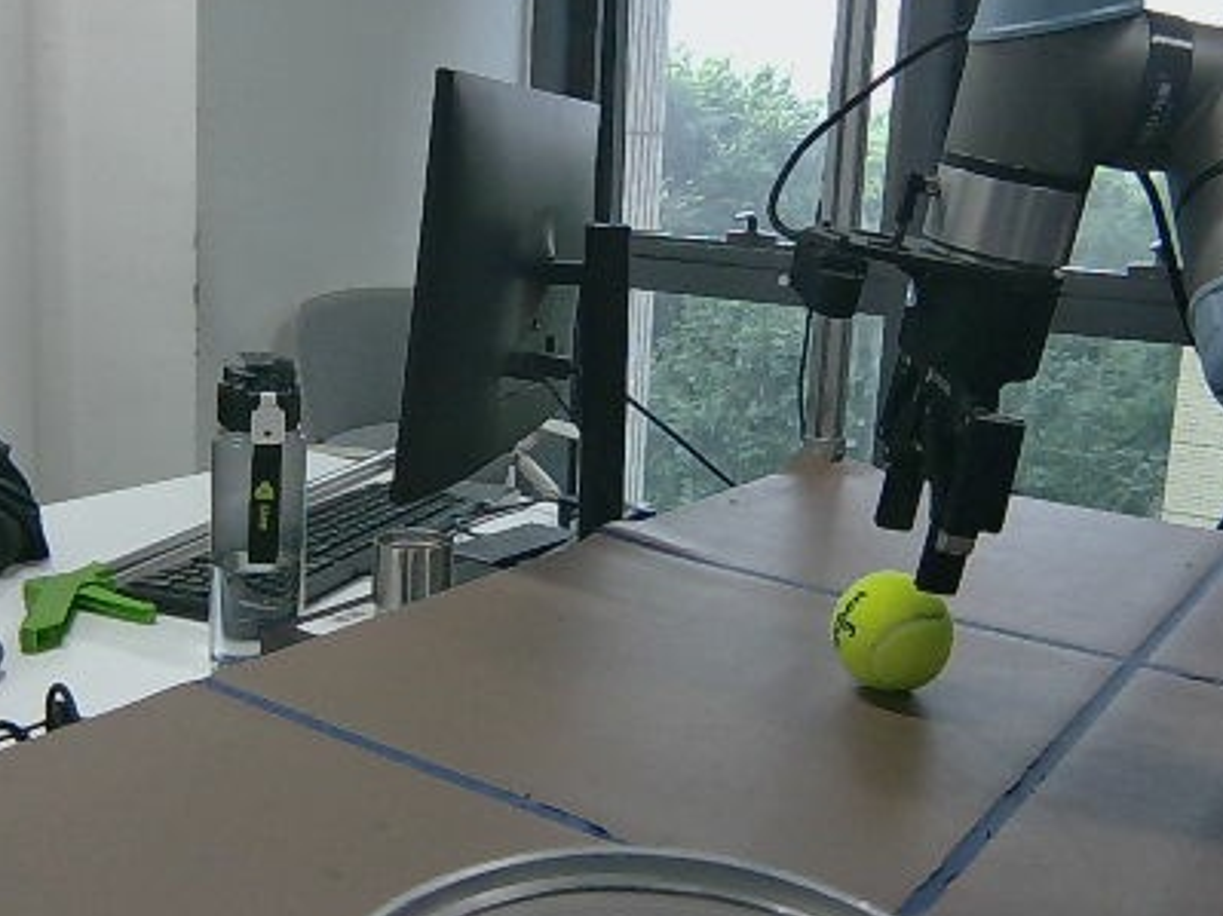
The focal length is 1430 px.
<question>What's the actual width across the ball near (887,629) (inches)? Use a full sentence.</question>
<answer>The ball near (887,629) measures 2.6 inches across.</answer>
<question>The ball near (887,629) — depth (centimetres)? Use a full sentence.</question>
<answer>In camera coordinates, the ball near (887,629) has a depth of 78.5 centimetres.</answer>
